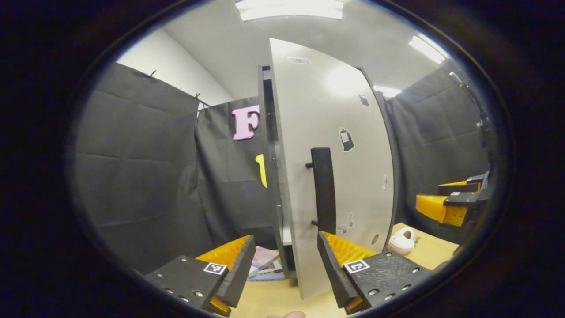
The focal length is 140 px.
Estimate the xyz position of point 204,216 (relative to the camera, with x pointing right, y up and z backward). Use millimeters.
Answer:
(-602, -493, -899)

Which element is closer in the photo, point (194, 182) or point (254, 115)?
point (194, 182)

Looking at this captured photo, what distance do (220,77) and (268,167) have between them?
8.752ft

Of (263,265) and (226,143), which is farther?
(226,143)

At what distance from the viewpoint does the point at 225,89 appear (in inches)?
94.82

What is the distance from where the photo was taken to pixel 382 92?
1.004 meters

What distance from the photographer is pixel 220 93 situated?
7.226ft

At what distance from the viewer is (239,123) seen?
1.116m

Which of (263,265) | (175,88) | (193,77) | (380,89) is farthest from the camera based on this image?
(193,77)

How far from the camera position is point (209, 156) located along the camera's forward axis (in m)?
1.031

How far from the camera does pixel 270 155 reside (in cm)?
38.1

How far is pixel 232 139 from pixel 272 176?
2.843 ft

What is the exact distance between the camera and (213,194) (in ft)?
3.179

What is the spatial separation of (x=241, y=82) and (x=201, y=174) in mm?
2282

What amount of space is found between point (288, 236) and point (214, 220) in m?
0.794

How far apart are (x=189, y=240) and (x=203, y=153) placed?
793mm

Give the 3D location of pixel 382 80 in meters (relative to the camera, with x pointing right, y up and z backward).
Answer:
(2.007, 1.794, -1.802)

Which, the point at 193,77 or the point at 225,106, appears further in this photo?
the point at 193,77

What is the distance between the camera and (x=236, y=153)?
1.065 metres

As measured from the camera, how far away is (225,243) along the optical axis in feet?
2.901

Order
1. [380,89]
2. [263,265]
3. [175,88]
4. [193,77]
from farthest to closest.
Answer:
[193,77] → [380,89] → [175,88] → [263,265]

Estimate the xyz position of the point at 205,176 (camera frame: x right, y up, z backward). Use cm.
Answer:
(-61.0, -14.2, -100.2)

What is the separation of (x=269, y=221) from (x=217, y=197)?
0.435 m
